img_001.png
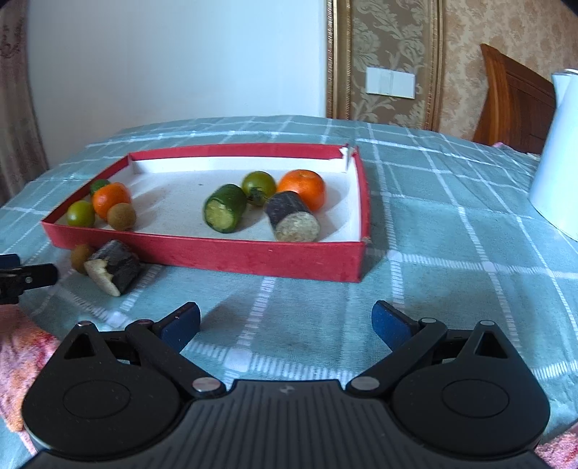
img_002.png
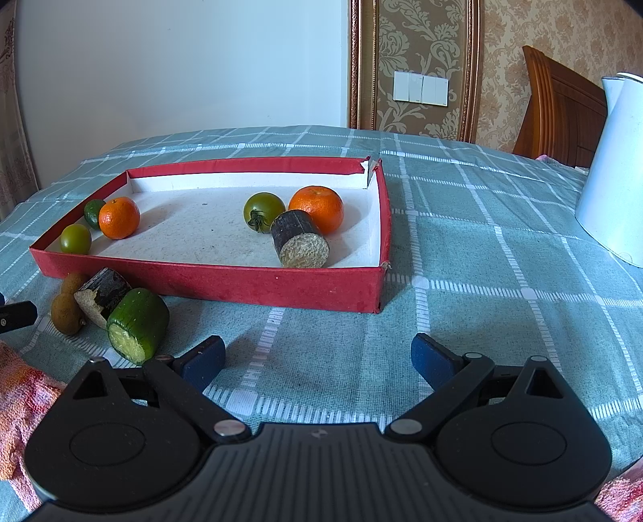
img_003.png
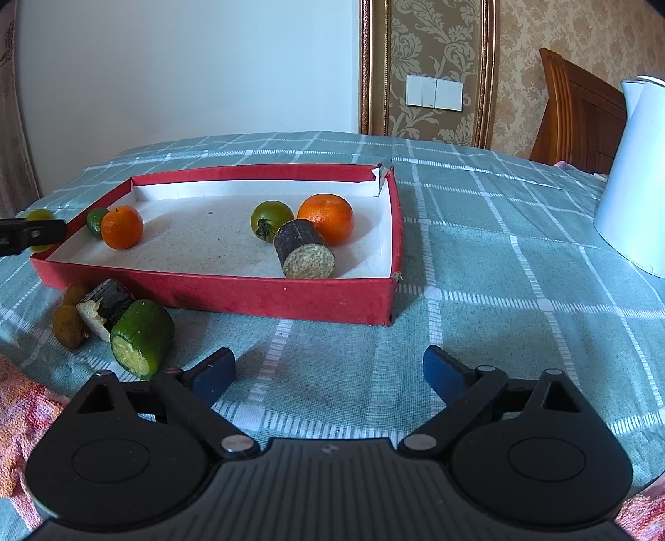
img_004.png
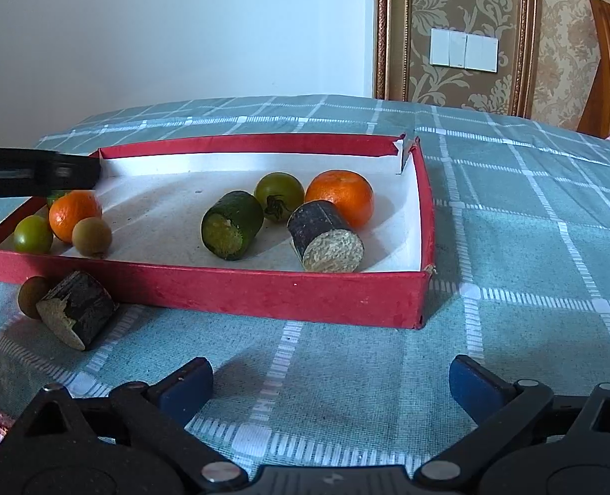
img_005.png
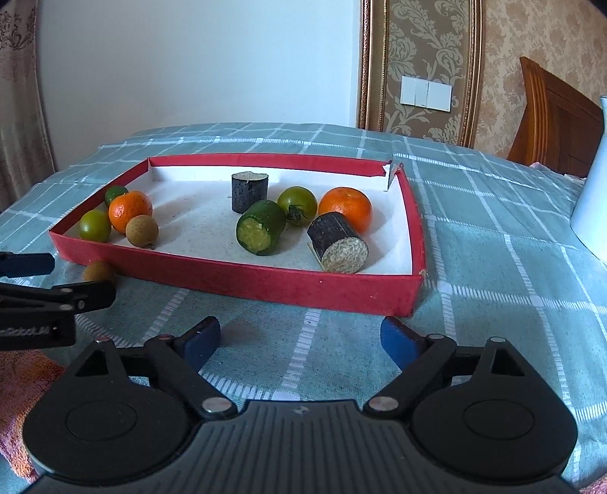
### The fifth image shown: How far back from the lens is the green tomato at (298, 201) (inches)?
9.2 inches

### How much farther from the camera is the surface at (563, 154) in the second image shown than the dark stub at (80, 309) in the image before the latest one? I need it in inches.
23.6 inches

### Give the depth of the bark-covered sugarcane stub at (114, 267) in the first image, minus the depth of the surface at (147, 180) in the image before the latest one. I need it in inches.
-7.1 inches

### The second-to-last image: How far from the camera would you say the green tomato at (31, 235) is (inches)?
8.8 inches

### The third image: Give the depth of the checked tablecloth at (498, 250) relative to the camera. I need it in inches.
9.7 inches

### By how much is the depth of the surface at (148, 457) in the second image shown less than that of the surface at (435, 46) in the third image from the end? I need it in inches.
23.8 inches

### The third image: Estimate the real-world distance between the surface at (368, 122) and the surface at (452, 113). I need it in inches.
10.1 inches

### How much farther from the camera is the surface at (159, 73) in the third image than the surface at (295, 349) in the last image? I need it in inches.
20.9 inches

